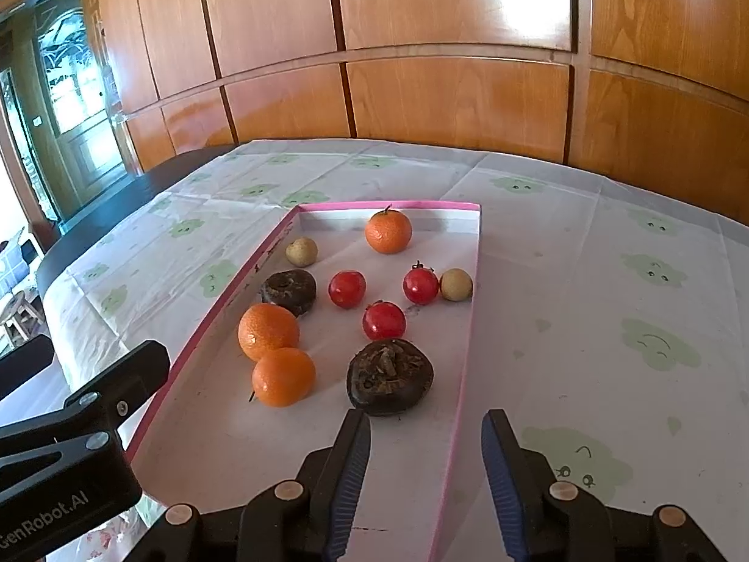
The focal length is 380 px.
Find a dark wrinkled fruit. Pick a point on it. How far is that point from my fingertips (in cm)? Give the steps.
Where the fingertips would meet: at (429, 423), depth ≈ 12.9 cm
Dark wrinkled fruit: at (389, 376), depth ≈ 20.1 cm
Forward = object depth - fingertip depth = 20.1 - 12.9 = 7.2 cm
Right of the fingertips ≈ -2.1 cm
Down from the fingertips ≈ -0.6 cm
Distance = √(forward² + right² + down²) = √(7.2² + (-2.1)² + (-0.6)²) = 7.5 cm
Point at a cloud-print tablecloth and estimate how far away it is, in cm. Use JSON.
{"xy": [647, 321], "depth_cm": 25.8}
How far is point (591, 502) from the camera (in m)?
0.071
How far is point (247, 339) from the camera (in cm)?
21.6
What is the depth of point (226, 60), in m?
0.588
